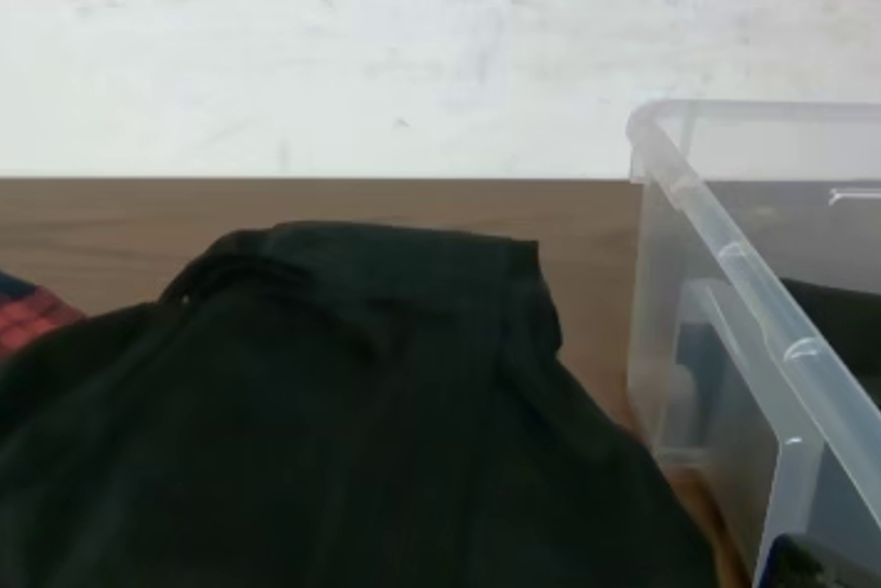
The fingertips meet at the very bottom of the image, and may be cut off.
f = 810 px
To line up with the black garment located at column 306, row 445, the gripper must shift left.
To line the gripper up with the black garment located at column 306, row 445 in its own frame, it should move 0.018 meters to the left and 0.105 meters down.
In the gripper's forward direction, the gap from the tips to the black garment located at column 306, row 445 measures 0.169 meters.
